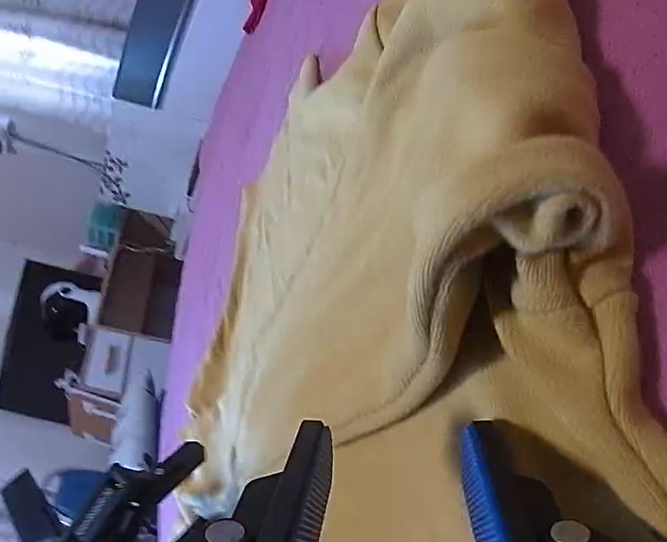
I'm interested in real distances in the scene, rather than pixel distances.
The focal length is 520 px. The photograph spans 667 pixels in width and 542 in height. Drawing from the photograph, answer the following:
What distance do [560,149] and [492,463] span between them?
0.059 meters

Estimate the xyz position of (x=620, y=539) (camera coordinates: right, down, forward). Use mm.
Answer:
(49, 47, 71)

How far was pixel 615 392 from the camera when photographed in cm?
7.9

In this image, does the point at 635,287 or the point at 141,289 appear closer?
the point at 635,287

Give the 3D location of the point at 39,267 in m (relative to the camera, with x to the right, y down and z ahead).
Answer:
(-1.421, -0.034, 2.192)

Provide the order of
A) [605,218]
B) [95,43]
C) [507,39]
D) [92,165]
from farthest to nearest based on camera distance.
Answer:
[92,165] → [95,43] → [507,39] → [605,218]

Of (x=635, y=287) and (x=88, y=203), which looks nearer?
(x=635, y=287)

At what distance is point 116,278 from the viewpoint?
2138 mm

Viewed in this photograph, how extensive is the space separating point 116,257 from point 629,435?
7.721 feet

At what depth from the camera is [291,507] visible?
8.1 centimetres

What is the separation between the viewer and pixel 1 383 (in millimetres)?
1918

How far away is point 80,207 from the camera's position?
2243mm

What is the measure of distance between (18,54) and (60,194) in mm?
747

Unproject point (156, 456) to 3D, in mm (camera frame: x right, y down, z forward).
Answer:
(-522, 521, 1356)

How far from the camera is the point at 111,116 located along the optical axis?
1878mm

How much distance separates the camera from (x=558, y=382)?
0.093 metres

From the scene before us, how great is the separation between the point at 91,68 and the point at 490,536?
6.781 ft

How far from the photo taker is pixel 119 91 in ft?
5.802

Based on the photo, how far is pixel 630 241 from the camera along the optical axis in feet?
0.271

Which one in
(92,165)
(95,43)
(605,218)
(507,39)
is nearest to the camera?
(605,218)

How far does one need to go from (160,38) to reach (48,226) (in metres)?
1.218

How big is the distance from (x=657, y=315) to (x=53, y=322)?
2.341 meters
